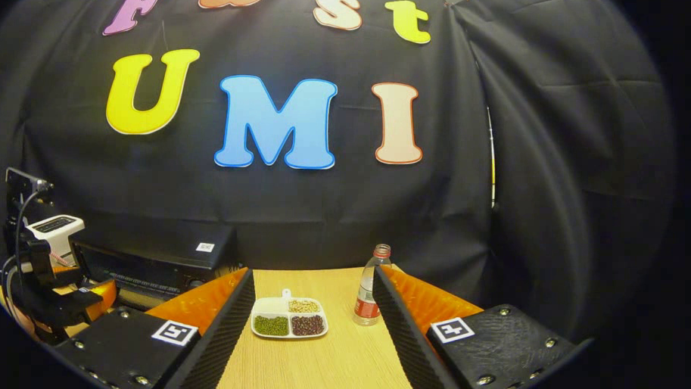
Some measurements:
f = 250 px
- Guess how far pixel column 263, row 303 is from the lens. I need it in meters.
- Roughly 0.469 m from the viewpoint.
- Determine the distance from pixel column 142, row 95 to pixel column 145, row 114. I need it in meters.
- Roughly 0.072 m in a straight line.
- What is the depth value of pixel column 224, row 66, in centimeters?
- Somewhere near 51.5 cm.
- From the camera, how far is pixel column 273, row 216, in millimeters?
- It's about 626 mm away.
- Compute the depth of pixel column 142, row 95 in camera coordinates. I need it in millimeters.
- About 440 mm.
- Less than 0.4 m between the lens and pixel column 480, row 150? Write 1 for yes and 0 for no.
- 0
